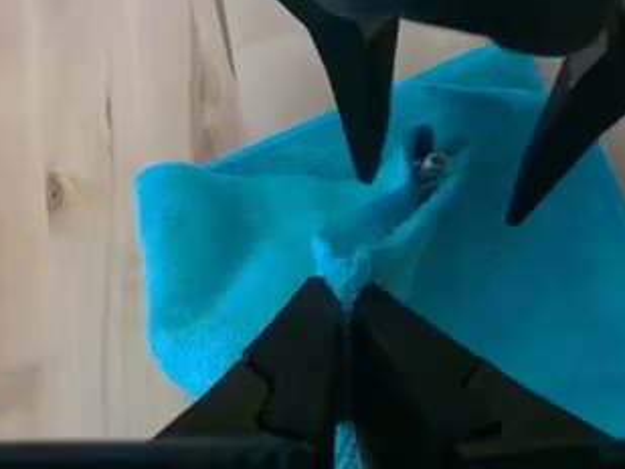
Operator: I want to know how far the small tag near (431, 166) is from the camera. In inches, please. Answer in a sentence.
Robot: It's 8.7 inches away.
Operator: What distance separates the spot at pixel (25, 427) from the small tag near (431, 166)? In inches, please. Answer in a sentence.
Robot: They're about 7.1 inches apart.
Operator: What distance separates the spot at pixel (320, 374) from the camera? In inches, please. Answer in a sentence.
Robot: Its depth is about 2.9 inches.
Operator: Give the depth of the spot at pixel (172, 158) relative to the camera. In inches, please. Tell me briefly.
Robot: Around 10.2 inches.
Operator: The spot at pixel (251, 150) or the spot at pixel (272, 288), farther from camera? Answer in a sentence.
Robot: That would be the spot at pixel (251, 150).
Operator: Which one is more distant from the lens: the spot at pixel (553, 128) or the spot at pixel (25, 427)? Answer in a sentence.
Robot: The spot at pixel (25, 427), it's more distant.
Operator: Guess how far the spot at pixel (134, 209) is from the lens. In inches, please. Answer in a sentence.
Robot: The camera is 10.2 inches from the spot at pixel (134, 209).
